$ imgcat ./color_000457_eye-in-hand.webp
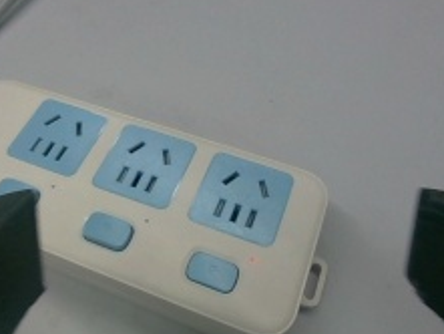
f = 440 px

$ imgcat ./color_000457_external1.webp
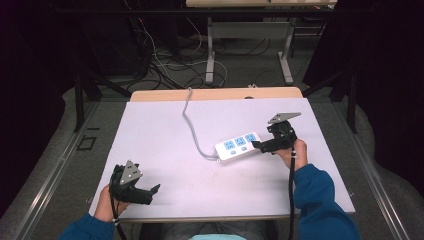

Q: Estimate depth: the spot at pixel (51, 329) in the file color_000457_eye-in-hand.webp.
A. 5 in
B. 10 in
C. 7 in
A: C
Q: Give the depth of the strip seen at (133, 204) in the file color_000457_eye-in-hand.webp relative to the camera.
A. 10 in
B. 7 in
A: B
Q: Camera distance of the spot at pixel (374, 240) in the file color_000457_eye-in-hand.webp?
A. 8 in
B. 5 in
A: A
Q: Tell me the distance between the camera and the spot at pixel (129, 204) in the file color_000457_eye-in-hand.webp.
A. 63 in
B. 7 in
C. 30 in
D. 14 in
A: B
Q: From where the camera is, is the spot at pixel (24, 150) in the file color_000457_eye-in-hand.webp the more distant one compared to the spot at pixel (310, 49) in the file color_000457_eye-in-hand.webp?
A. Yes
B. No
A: B
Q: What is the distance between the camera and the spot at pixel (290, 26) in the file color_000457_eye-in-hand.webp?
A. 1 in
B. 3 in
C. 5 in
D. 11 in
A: D
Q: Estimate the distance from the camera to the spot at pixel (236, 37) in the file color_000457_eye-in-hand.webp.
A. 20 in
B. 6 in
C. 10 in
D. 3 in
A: C
